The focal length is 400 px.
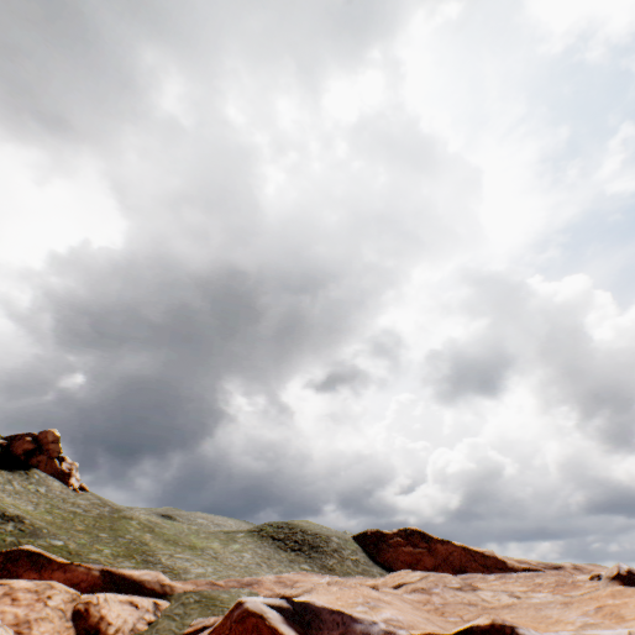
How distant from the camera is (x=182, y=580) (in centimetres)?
3444

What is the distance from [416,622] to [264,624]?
686 cm

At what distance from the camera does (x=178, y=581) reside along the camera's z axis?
33188 mm

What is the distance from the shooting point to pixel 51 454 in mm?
64348

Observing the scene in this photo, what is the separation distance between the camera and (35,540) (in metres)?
38.2

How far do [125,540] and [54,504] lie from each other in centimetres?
1533

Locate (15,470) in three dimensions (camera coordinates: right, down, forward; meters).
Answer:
(-42.97, 22.29, 58.35)

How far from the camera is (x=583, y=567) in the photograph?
58151mm

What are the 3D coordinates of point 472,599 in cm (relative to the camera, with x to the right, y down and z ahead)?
(949, 1725, 2245)

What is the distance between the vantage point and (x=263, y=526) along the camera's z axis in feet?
199

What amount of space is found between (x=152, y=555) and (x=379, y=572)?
1167 inches

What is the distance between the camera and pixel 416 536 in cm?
5780

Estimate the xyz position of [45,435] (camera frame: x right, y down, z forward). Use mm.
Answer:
(-43794, 19609, 66034)

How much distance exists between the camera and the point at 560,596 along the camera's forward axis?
23805 millimetres

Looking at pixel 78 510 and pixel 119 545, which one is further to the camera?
pixel 78 510

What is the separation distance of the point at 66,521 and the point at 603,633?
5338 cm

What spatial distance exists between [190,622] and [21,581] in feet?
35.3

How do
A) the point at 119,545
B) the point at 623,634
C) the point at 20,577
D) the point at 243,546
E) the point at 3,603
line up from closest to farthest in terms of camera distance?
the point at 623,634 → the point at 3,603 → the point at 20,577 → the point at 119,545 → the point at 243,546

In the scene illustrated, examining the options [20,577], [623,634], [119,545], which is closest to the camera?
[623,634]

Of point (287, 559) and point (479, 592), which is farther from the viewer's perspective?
point (287, 559)

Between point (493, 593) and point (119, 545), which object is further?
point (119, 545)

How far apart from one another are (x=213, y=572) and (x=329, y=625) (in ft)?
86.9

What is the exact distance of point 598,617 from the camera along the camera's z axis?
15779 mm
